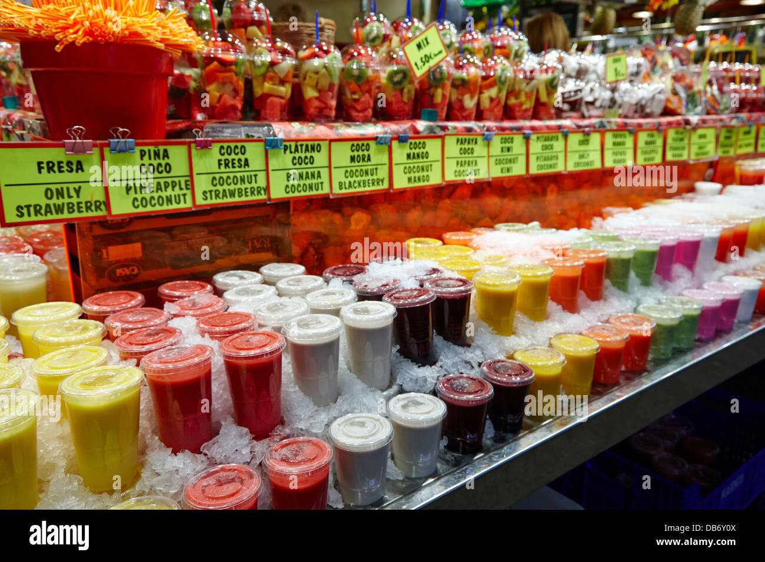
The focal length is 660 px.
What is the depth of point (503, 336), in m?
1.043
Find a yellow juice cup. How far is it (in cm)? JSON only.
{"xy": [105, 424], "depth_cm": 68.3}
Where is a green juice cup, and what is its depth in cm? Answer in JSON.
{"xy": [662, 328], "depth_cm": 117.1}
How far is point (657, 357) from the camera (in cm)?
118.7
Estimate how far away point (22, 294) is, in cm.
91.4
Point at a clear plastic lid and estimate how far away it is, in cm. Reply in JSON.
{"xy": [222, 487], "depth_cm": 67.7}
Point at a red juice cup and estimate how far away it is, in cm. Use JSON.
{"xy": [182, 395], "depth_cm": 73.9}
